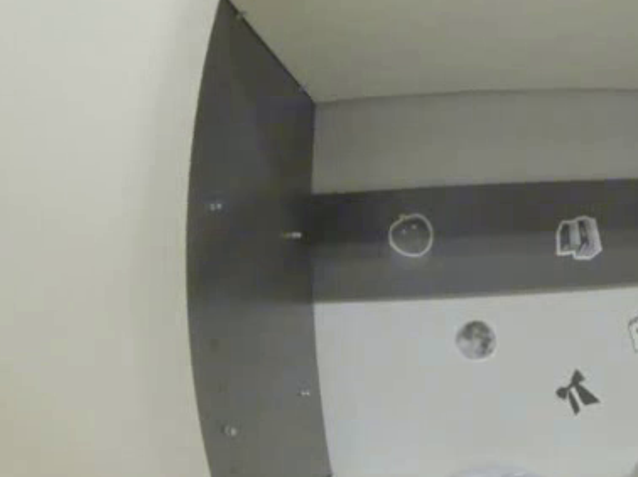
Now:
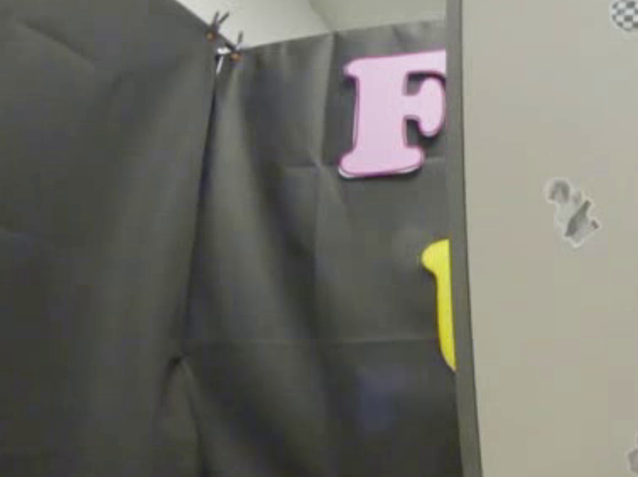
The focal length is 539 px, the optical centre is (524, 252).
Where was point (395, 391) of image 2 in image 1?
hidden
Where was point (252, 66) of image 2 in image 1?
hidden
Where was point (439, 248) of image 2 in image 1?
hidden
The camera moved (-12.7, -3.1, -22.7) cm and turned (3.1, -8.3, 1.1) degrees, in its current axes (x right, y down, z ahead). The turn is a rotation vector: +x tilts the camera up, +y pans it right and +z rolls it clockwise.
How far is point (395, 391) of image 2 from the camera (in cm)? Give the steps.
Same point in image 1: hidden, so can't triangulate
Depth by eye ≈ 101.5 cm
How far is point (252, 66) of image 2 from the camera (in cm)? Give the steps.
Same point in image 1: hidden, so can't triangulate
Depth by eye ≈ 119.7 cm
